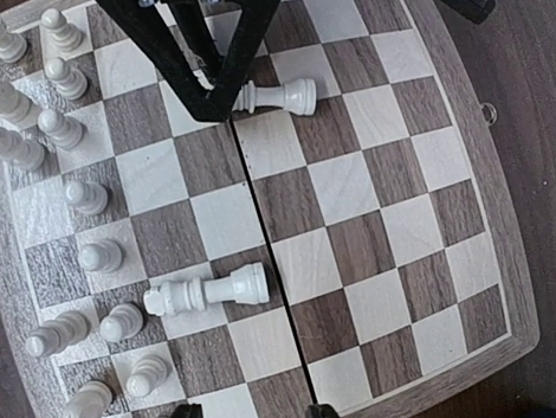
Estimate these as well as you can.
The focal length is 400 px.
When the surface at <523, 275> and the surface at <183, 70> are compared by distance to the camera, the closer is the surface at <183, 70>.
The surface at <392, 43> sits 208 millimetres from the camera.
The Euclidean distance from the surface at <183, 70> to the surface at <523, 275> measures 211 millimetres.
The camera sees the surface at <413, 371> at a depth of 190 millimetres.
Comparing the surface at <407, 25> and the surface at <72, 59>, the more distant object is the surface at <407, 25>.
From the surface at <31, 298> to the surface at <392, 43> it is 235 millimetres.
